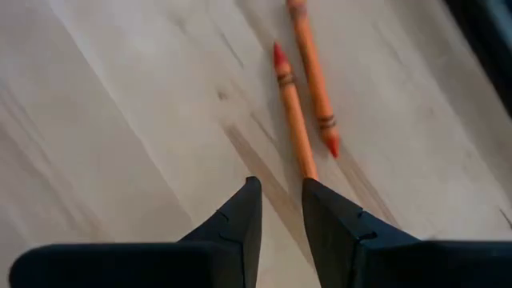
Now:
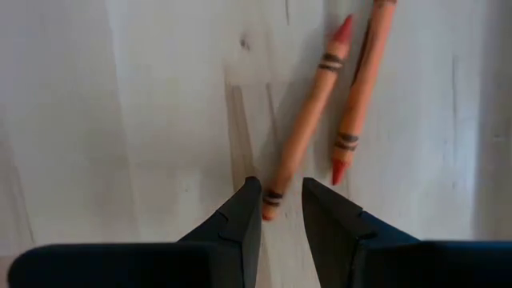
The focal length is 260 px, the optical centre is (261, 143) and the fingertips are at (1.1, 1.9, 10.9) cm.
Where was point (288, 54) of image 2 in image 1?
[253, 87]
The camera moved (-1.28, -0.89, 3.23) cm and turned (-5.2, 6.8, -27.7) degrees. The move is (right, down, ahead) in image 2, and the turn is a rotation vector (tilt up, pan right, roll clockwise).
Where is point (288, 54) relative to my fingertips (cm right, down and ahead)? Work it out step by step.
Match in image 1: (253, 87)
Lens distortion: small
Corrected for the turn = (253, 87) rotated by (5.2, -6.8, 27.7) degrees = (256, 58)
Disparity in x = 256 − 288 = -32 px
Pixels from centre = 256 − 261 = -5 px
Depth = (focal length × move right − pixels from centre × move ahead) ÷ disparity = (260 × (-1.28) − (-5) × 3.23) ÷ (-32) = (-332.8 − (-16.15)) ÷ (-32) = -316.65 ÷ (-32) = 9.9 cm
Right of the camera = (x − centre x) × depth ÷ focal length = (288 − 261) × 9.9 ÷ 260 = 1.0 cm
Down from the camera = (y − centre y) × depth ÷ focal length = (54 − 143) × 9.9 ÷ 260 = -3.4 cm
Offset = (right, down, depth) − fingertips = (1.0, -3.4, 9.9) − (1.1, 1.9, 10.9) = (-0.1, -5.3, -1.0) cm
Would closing now pinch that exact spot? no
